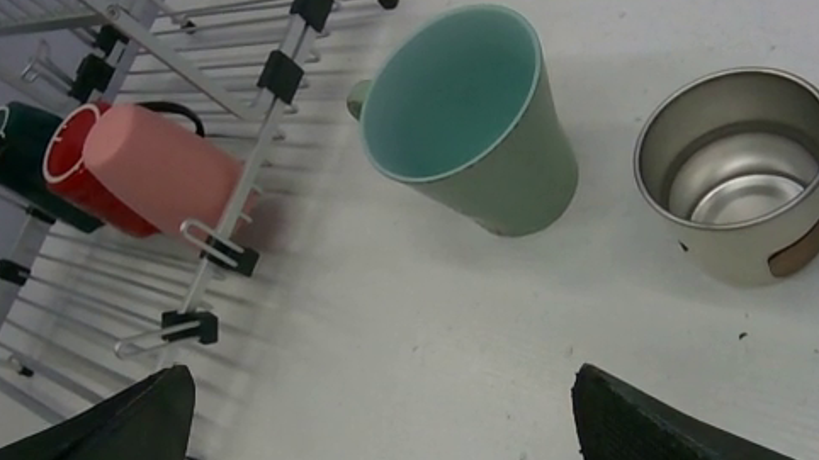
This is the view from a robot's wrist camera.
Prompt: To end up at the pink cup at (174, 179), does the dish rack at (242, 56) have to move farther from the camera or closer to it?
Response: closer

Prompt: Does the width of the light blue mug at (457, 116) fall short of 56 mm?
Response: No.

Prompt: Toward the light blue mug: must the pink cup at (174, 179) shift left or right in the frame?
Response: right

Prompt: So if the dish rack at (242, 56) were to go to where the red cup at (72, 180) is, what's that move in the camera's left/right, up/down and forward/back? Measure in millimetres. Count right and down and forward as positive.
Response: (-88, +153, -180)

